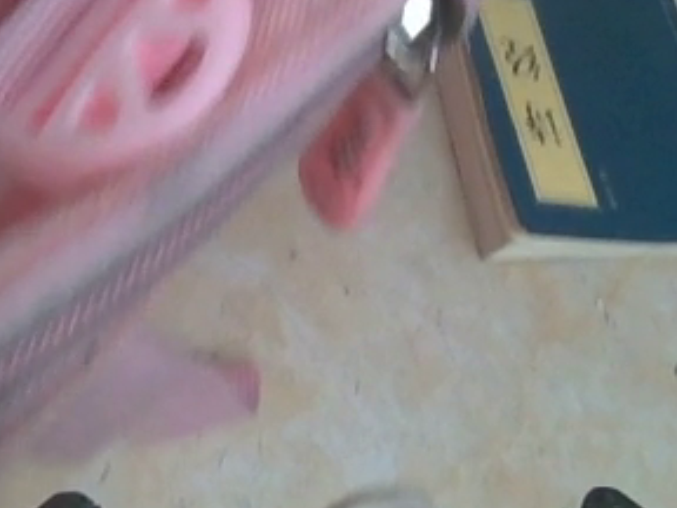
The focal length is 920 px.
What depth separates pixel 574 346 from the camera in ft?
1.043

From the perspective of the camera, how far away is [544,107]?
34.1 centimetres

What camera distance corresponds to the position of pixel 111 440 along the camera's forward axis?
0.244 metres

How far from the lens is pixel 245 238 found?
28.4 centimetres

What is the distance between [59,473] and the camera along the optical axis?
0.236m

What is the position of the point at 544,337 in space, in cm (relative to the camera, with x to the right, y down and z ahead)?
(6.9, 2.8, 31.4)

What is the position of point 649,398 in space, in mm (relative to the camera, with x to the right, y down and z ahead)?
(107, 50, 321)

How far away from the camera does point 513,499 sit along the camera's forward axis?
28.5 centimetres

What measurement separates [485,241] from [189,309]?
0.107 m

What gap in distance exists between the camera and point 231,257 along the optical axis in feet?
0.918

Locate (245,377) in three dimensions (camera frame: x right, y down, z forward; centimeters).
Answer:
(-2.7, 3.5, 26.6)

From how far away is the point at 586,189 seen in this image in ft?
1.079

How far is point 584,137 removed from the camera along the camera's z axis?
1.125 ft

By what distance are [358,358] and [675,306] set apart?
13.3 centimetres
